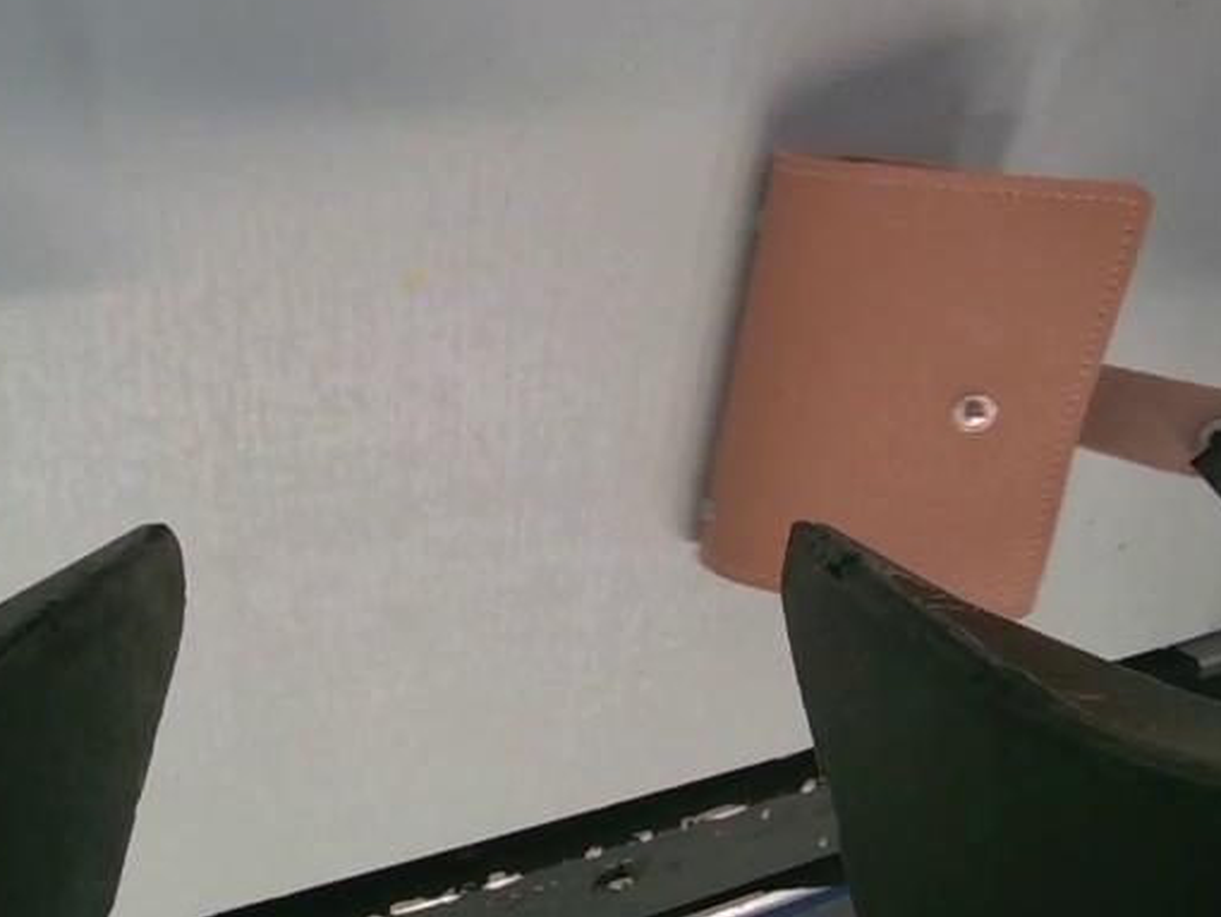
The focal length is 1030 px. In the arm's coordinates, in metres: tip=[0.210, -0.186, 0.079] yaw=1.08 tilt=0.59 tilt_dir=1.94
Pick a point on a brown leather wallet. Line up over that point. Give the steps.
Brown leather wallet: pixel (920, 396)
Where the gripper would land: (340, 370)
Gap right in the picture ~ 0.118 m
Gap up in the picture ~ -0.012 m
Picture right, in the arm's axes = (cos(yaw), sin(yaw)) = (cos(1.08), sin(1.08)) = (0.471, 0.882)
Picture up, in the arm's axes = (-sin(yaw), cos(yaw)) = (-0.882, 0.471)
Move = gap right * picture right + gap up * picture up = 0.118 * (0.471, 0.882) + (-0.012) * (-0.882, 0.471) = (0.066, 0.098) m
New position = tip + move = (0.210, -0.186) + (0.066, 0.098) = (0.276, -0.088) m
Length of the move = sqrt(0.066**2 + 0.098**2) = 0.118 m
Lined up before moving (within 0.02 m)? 0.118 >= 0.02, so no
